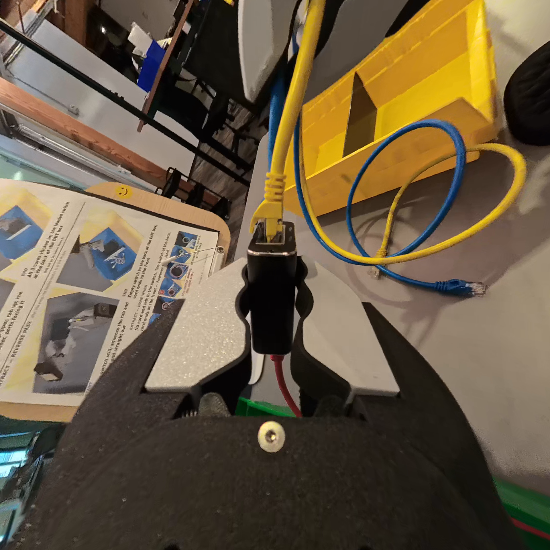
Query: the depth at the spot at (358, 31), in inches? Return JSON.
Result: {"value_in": 3.6}
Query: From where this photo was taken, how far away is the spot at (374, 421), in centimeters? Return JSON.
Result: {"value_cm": 5.6}
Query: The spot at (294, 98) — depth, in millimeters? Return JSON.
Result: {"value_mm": 85}
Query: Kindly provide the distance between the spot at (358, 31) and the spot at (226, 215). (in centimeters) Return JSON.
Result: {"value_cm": 273.6}
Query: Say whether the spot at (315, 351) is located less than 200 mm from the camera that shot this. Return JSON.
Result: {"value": true}
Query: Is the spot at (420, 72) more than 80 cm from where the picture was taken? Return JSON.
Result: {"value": false}
